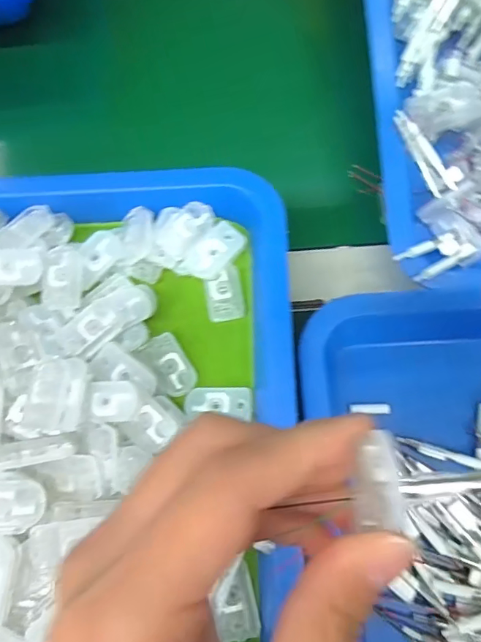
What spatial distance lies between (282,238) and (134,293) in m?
0.09

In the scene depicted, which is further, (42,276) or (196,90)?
(196,90)

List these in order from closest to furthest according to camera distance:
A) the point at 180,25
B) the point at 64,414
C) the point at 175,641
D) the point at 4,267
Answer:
the point at 175,641, the point at 64,414, the point at 4,267, the point at 180,25

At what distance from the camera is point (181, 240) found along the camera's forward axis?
28.2 centimetres

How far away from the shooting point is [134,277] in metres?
0.29

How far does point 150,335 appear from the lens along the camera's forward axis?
0.920ft

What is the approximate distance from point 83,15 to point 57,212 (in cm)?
26.1

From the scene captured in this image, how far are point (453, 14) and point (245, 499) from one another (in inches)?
13.50

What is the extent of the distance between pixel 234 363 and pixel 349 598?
0.586 ft

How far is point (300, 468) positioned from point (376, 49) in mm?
290

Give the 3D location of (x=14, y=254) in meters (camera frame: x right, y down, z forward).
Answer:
(-0.127, -0.037, 0.264)

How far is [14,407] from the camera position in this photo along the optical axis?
0.797 feet

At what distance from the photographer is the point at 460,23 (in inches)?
11.91

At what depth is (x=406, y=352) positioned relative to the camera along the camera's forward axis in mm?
278

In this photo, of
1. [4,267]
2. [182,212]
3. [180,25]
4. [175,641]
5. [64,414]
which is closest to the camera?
[175,641]

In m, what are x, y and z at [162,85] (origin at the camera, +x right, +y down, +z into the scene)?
(-0.082, -0.249, 0.496)

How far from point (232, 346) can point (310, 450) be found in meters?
0.17

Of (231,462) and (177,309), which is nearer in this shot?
(231,462)

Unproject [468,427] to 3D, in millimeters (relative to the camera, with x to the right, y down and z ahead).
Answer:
(131, 61, 268)

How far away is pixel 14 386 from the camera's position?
0.24 m

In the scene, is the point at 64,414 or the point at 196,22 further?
the point at 196,22

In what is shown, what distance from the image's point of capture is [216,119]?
528 mm

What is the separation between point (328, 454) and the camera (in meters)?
0.11
